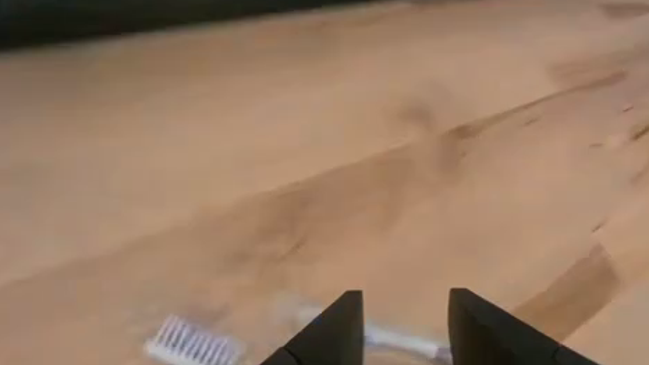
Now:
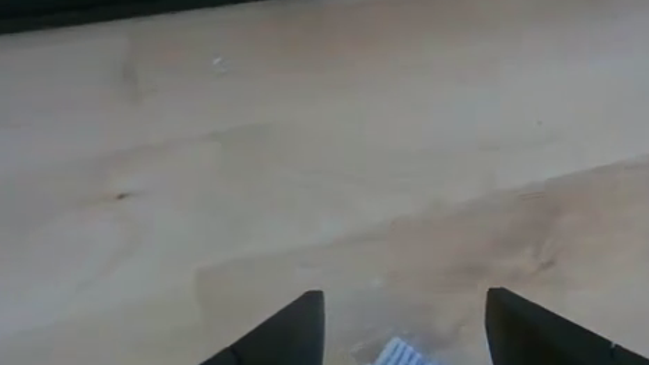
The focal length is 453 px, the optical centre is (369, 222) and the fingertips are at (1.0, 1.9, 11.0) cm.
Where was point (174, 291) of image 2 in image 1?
out of view
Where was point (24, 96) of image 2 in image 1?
out of view
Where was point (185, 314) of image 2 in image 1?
out of view
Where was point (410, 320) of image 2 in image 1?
[186, 301]
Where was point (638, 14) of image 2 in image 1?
[361, 52]
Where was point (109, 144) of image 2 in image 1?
out of view
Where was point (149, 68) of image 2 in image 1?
out of view
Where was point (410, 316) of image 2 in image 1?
[185, 298]
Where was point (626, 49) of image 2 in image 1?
[352, 79]
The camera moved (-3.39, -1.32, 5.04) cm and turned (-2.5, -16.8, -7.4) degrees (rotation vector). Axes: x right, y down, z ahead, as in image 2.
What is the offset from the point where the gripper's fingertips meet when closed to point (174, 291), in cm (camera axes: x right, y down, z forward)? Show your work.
In image 1: out of view, so can't triangulate
Depth ~ 13.6 cm
Right of the camera = (x - centre x) * depth / focal length = (174 - 369) * 13.6 / 453 = -5.9 cm
Down from the camera = (y - centre y) * depth / focal length = (291 - 222) * 13.6 / 453 = 2.1 cm
Offset = (right, down, depth) - fingertips = (-5.9, 2.1, 13.6) - (1.0, 1.9, 11.0) = (-6.9, 0.2, 2.6) cm
Between the fingers? no
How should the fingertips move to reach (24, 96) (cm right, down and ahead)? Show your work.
In image 1: out of view, so can't triangulate
Depth ~ 14.8 cm
Right of the camera ~ -11.4 cm
Down from the camera ~ -4.2 cm
Offset = (right, down, depth) - fingertips = (-11.4, -4.2, 14.8) - (1.0, 1.9, 11.0) = (-12.4, -6.1, 3.8) cm
Between the fingers? no
